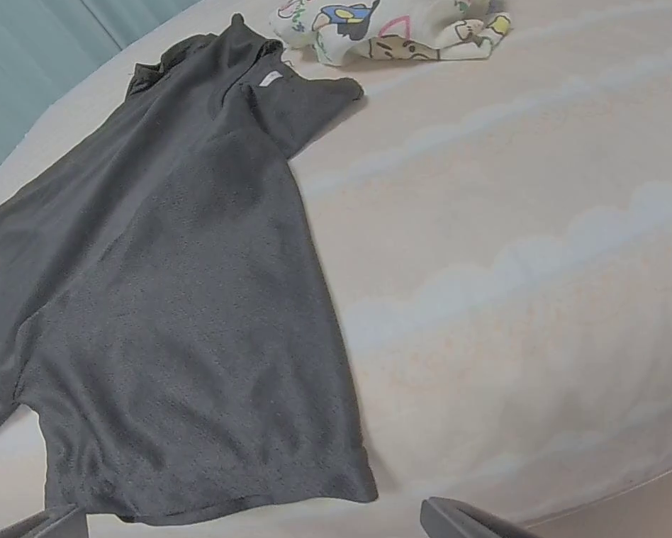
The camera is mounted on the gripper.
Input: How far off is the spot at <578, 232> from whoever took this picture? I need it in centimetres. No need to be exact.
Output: 12
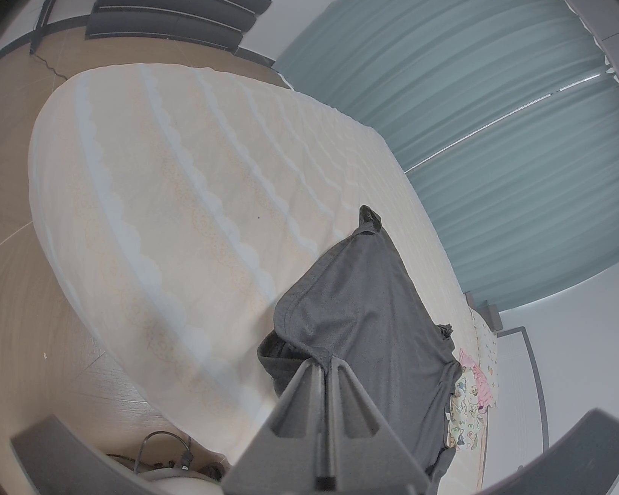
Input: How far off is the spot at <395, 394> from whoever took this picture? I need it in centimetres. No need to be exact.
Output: 21
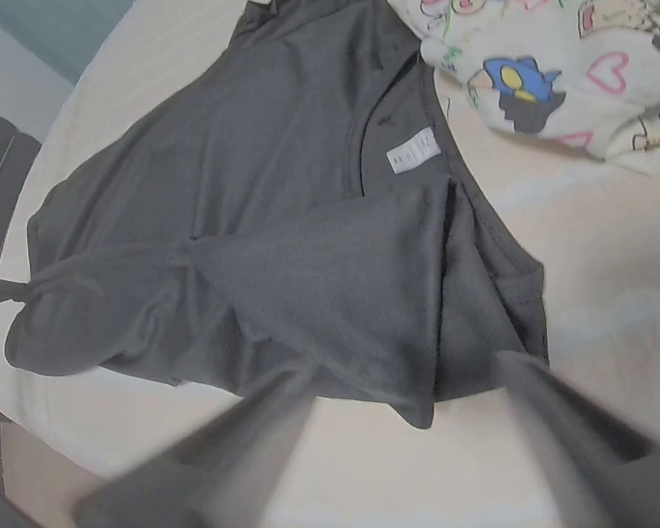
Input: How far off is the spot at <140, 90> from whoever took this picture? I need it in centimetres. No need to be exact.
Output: 44
